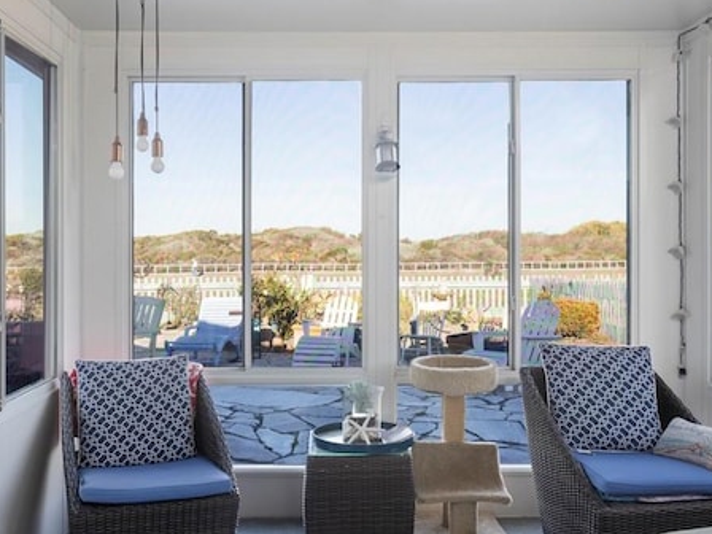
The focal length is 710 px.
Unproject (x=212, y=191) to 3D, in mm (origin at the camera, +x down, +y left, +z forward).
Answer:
(-410, 777, 3897)

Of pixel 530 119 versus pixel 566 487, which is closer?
pixel 566 487

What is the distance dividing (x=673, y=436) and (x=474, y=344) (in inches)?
45.0

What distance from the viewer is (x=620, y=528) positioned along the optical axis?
2674 mm

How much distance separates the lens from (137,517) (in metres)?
2.81

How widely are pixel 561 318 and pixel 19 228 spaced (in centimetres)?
272

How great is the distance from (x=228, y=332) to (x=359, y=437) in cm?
102

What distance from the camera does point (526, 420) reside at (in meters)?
3.26

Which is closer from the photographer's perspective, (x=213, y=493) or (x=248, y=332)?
(x=213, y=493)

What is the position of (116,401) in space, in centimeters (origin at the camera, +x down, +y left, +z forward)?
(60, 106, 323)

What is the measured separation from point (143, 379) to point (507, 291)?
75.6 inches

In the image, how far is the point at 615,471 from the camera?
2.81 metres

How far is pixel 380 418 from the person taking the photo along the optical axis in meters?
3.81

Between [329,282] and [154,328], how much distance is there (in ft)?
3.23

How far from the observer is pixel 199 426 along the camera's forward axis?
3.34 metres

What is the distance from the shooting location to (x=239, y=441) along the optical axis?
3.87 meters

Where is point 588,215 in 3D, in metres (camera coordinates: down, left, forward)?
(-0.28, -1.28, 3.81)

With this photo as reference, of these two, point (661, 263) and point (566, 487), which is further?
point (661, 263)

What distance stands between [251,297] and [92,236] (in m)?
0.89

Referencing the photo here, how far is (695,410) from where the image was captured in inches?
144

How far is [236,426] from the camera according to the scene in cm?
389
